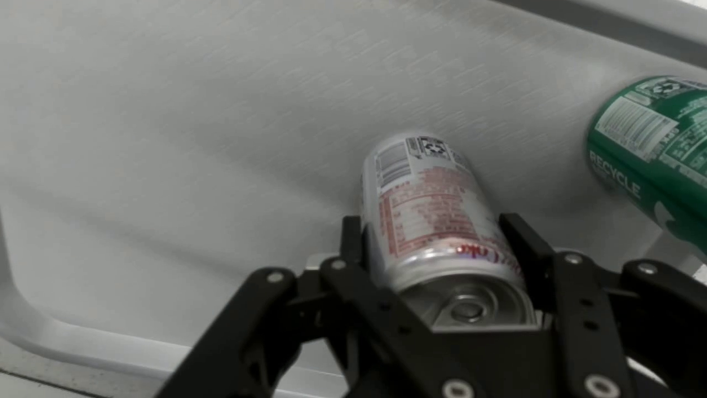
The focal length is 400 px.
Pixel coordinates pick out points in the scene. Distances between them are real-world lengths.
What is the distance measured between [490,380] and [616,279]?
0.217ft

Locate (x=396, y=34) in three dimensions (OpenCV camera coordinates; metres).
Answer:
(0.018, -0.073, 0.183)

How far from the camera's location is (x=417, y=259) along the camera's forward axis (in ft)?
0.421

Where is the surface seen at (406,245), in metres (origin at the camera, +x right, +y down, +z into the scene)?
(0.016, 0.017, 0.134)

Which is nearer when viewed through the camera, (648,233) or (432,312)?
(432,312)

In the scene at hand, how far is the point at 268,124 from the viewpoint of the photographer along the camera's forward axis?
0.205 meters

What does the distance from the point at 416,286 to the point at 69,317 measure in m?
0.265

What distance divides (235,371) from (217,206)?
0.527ft

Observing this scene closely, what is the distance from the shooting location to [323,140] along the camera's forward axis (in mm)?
209

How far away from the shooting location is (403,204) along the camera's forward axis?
5.92 inches

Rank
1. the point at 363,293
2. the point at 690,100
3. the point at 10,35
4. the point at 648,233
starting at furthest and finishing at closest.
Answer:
1. the point at 648,233
2. the point at 10,35
3. the point at 690,100
4. the point at 363,293

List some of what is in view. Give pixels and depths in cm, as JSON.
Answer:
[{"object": "green can", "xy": [663, 149], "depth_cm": 15.7}, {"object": "silver-grey can", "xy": [436, 205], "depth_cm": 14.5}]

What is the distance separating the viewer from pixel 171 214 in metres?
0.232

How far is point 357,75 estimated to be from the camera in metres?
0.192

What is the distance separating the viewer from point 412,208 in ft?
0.480

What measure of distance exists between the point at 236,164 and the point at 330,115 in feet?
0.191

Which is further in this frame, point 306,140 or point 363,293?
point 306,140

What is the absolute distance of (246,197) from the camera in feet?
0.742
